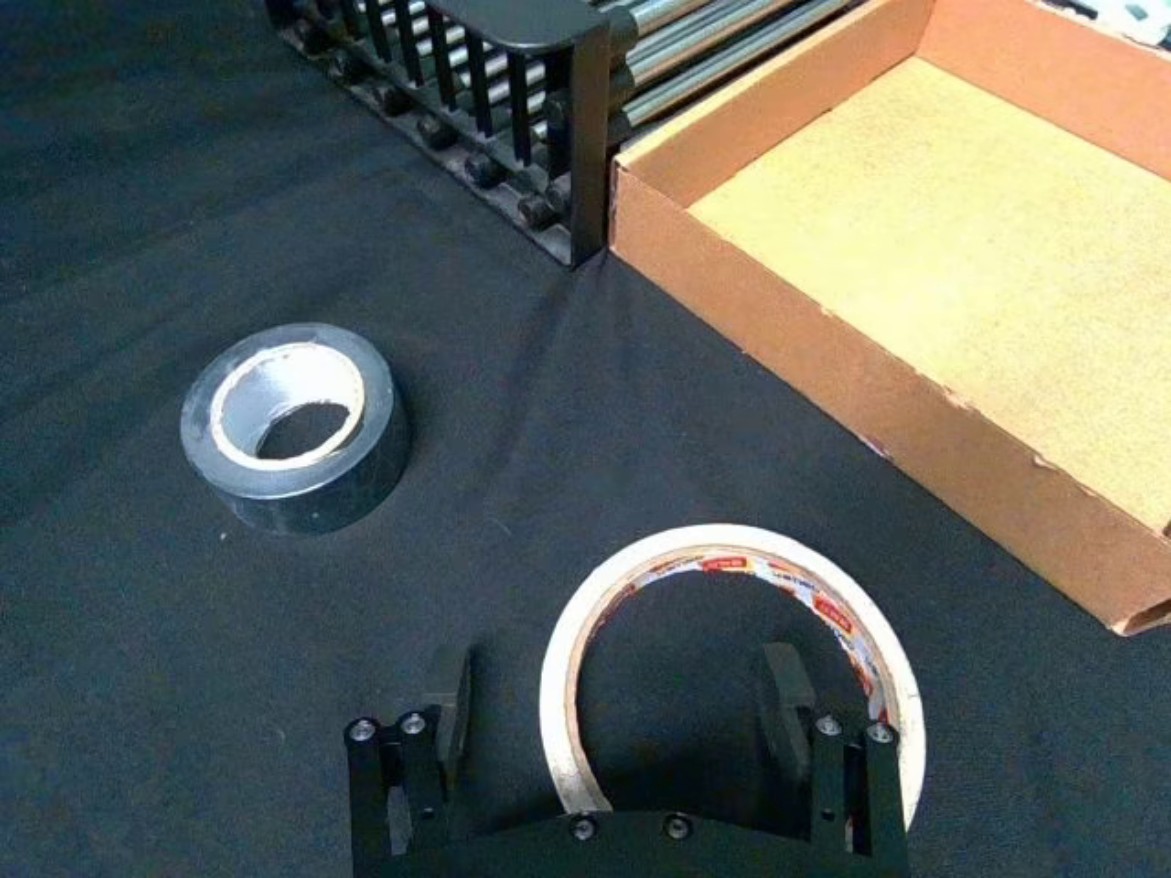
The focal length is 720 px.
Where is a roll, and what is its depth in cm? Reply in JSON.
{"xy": [290, 366], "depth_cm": 21.3}
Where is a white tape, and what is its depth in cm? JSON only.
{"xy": [771, 556], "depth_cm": 19.3}
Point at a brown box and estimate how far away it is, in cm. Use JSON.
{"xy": [917, 211], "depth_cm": 27.6}
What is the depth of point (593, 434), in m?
0.223
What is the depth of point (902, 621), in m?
0.191
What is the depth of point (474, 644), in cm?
18.8
